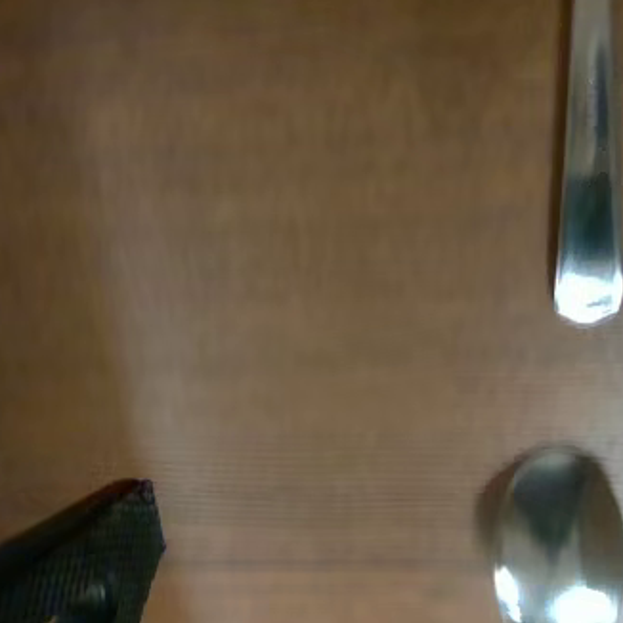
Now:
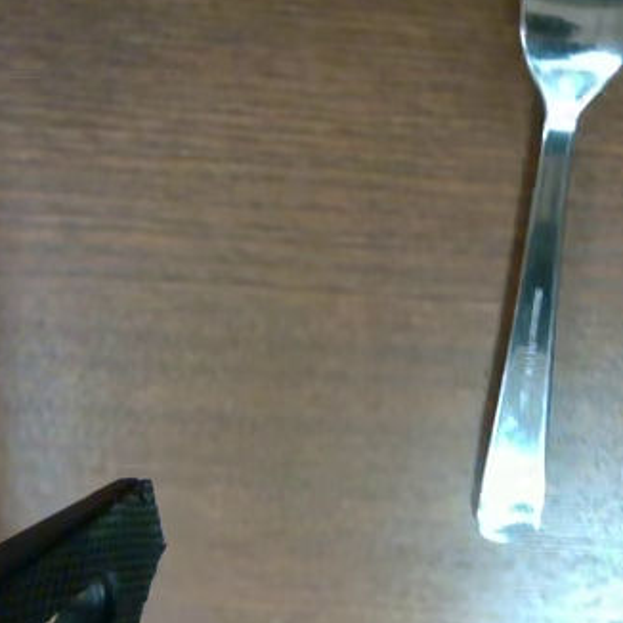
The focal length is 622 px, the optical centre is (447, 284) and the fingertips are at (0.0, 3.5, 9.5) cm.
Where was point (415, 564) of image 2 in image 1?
[498, 363]
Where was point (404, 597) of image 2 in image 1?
[490, 399]
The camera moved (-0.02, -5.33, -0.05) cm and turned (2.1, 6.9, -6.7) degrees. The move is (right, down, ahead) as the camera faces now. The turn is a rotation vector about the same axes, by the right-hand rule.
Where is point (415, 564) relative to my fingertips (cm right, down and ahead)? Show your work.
Match in image 1: (498, 363)
Lens distortion: small
Without the rotation = (498, 363) rotated by (-2.1, -6.9, 6.7) degrees = (412, 387)
Shift in y = 387 − 564 = -177 px
Pixels from centre = 387 − 284 = 103 px
Depth = (focal length × move down − pixels from centre × move ahead) ÷ shift = (622 × (-5.33) − 103 × (-0.05)) ÷ (-177) = (-3315.26 − (-5.15)) ÷ (-177) = -3310.11 ÷ (-177) = 18.7 cm
Right of the camera = (x − centre x) × depth ÷ focal length = (415 − 447) × 18.7 ÷ 622 = -1.0 cm
Down from the camera = (y − centre y) × depth ÷ focal length = (564 − 284) × 18.7 ÷ 622 = 8.4 cm
Offset = (right, down, depth) − fingertips = (-1.0, 8.4, 18.7) − (0.0, 3.5, 9.5) = (-1.0, 4.9, 9.2) cm
Between the fingers? no
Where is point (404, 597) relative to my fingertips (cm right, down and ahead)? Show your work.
Match in image 1: (490, 399)
Lens distortion: small
Without the rotation = (490, 399) rotated by (-2.1, -6.9, 6.7) degrees = (400, 423)
Shift in y = 423 − 597 = -174 px
Pixels from centre = 423 − 284 = 139 px
Depth = (focal length × move down − pixels from centre × move ahead) ÷ shift = (622 × (-5.33) − 139 × (-0.05)) ÷ (-174) = (-3315.26 − (-6.95)) ÷ (-174) = -3308.31 ÷ (-174) = 19.0 cm
Right of the camera = (x − centre x) × depth ÷ focal length = (404 − 447) × 19.0 ÷ 622 = -1.3 cm
Down from the camera = (y − centre y) × depth ÷ focal length = (597 − 284) × 19.0 ÷ 622 = 9.6 cm
Offset = (right, down, depth) − fingertips = (-1.3, 9.6, 19.0) − (0.0, 3.5, 9.5) = (-1.3, 6.1, 9.5) cm
Between the fingers? no
